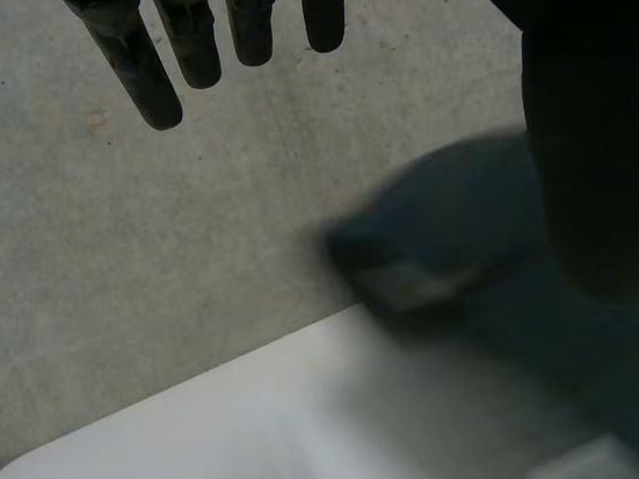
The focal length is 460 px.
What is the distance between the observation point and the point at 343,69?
724mm

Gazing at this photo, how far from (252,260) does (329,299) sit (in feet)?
0.495

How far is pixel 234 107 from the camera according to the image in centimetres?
68.4

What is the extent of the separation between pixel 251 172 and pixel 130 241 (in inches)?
7.99

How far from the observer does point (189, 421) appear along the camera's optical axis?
617 millimetres

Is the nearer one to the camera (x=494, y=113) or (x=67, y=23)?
(x=67, y=23)

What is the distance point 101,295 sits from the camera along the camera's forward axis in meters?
0.672

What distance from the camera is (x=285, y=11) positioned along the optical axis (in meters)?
0.683

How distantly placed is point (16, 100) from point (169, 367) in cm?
42.8

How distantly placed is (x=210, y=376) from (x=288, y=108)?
43.2cm

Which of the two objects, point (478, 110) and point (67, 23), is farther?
point (478, 110)

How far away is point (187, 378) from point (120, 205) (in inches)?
11.21

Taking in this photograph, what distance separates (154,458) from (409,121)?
2.050 feet

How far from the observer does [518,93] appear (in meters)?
0.831

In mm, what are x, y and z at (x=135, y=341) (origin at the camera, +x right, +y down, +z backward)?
(-275, 153, -696)

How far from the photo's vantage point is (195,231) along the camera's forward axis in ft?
2.285

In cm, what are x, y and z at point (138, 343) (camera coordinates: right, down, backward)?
(-27.1, 15.7, -69.8)

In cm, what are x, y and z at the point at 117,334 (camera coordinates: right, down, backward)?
(-29.7, 14.0, -68.7)

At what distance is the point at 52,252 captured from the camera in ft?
2.116

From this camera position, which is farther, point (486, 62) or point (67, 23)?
point (486, 62)

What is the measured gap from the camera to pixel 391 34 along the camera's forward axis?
2.418 feet
